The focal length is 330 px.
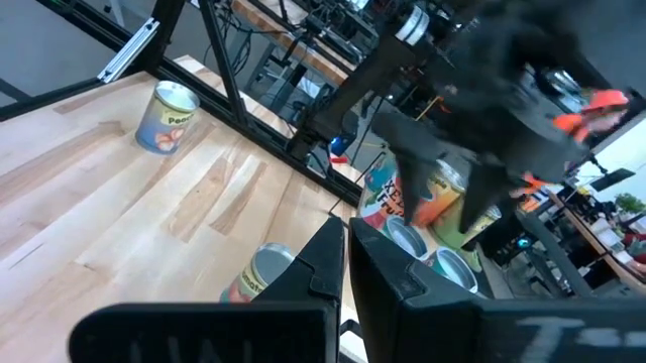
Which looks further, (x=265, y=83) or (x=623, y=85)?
(x=265, y=83)

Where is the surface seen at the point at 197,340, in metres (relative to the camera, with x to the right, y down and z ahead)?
(-0.013, 0.017, 0.036)

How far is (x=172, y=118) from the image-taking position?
496 mm

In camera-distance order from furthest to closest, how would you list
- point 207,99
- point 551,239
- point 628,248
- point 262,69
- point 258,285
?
point 551,239, point 628,248, point 262,69, point 207,99, point 258,285

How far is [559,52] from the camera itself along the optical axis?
0.20 meters

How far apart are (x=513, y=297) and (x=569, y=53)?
3.40 m

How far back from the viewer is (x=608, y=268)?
9.084 ft

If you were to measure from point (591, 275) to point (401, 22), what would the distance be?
11.575 ft

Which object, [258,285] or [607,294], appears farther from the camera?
[607,294]

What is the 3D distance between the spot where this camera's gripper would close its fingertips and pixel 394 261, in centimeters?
3.6

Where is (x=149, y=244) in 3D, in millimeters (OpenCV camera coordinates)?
(-214, 79, 412)

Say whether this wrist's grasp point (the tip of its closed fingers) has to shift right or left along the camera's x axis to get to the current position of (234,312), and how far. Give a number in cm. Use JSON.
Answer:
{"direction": "left", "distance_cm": 2.0}

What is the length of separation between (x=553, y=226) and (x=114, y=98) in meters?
4.28

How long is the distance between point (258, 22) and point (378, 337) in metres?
1.73

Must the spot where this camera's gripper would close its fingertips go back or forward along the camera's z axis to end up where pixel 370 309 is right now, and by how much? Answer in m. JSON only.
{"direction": "back", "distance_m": 0.031}

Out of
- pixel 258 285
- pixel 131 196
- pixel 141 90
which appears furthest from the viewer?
pixel 141 90

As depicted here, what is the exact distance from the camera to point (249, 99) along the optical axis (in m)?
0.85

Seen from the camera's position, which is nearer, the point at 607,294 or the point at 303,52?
the point at 303,52

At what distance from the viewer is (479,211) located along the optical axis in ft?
1.05

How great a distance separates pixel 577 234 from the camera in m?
3.27

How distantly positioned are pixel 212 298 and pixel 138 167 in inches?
9.06

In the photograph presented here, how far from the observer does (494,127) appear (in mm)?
255

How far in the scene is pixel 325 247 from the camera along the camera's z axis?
8.2 centimetres

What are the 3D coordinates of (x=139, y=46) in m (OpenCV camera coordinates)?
(-0.338, -0.253, 0.612)

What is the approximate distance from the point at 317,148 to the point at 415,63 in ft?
1.11

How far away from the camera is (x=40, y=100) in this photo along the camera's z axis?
0.47m

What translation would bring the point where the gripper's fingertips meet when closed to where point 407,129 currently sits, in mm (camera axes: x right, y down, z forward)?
(55, -58, 139)
